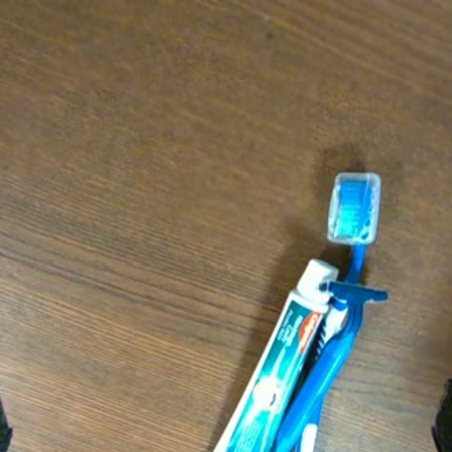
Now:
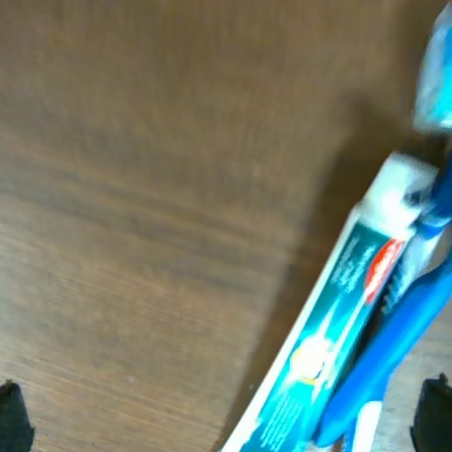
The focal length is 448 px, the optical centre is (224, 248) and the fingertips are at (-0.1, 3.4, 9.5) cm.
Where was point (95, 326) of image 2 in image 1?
[121, 370]
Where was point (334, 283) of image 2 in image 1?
[280, 340]
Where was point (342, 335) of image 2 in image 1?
[286, 376]
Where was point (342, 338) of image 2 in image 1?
[286, 378]
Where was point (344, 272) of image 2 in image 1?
[285, 332]
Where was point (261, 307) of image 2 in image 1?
[235, 357]
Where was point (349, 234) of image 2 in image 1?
[288, 307]
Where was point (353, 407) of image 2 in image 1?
[296, 427]
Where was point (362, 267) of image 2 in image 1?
[296, 328]
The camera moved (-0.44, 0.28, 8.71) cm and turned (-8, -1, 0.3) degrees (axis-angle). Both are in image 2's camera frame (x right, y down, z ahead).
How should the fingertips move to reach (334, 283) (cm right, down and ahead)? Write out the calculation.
In image 1: (280, 340)
Lens distortion: small
Without the rotation = (280, 340) rotated by (8, 1, -0.3) degrees = (287, 276)
Parallax in x = 287 - 334 = -47 px
Pixels from centre = 287 - 224 = 63 px
Depth = (focal length · move right - pixels from centre · move ahead) / parallax = (448 · (-0.44) - 63 · 8.71) / (-47) = (-197.12 - 548.73) / (-47) = -745.85 / (-47) = 15.9 cm
Right of the camera = (x - centre x) · depth / focal length = (334 - 224) · 15.9 / 448 = 3.9 cm
Down from the camera = (y - centre y) · depth / focal length = (283 - 248) · 15.9 / 448 = 1.2 cm
From the fingertips = (right, down, depth) - fingertips = (3.9, 1.2, 15.9) - (-0.1, 3.4, 9.5) = (4.0, -2.2, 6.4) cm
Between the fingers? no
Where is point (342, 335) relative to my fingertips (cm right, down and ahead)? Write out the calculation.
In image 1: (286, 376)
Lens distortion: small
Without the rotation = (286, 376) rotated by (8, 1, -0.3) degrees = (293, 310)
Parallax in x = 293 - 342 = -49 px
Pixels from centre = 293 - 224 = 69 px
Depth = (focal length · move right - pixels from centre · move ahead) / parallax = (448 · (-0.44) - 69 · 8.71) / (-49) = (-197.12 - 600.99) / (-49) = -798.11 / (-49) = 16.3 cm
Right of the camera = (x - centre x) · depth / focal length = (342 - 224) · 16.3 / 448 = 4.3 cm
Down from the camera = (y - centre y) · depth / focal length = (335 - 248) · 16.3 / 448 = 3.2 cm
From the fingertips = (right, down, depth) - fingertips = (4.3, 3.2, 16.3) - (-0.1, 3.4, 9.5) = (4.4, -0.2, 6.8) cm
Between the fingers? no
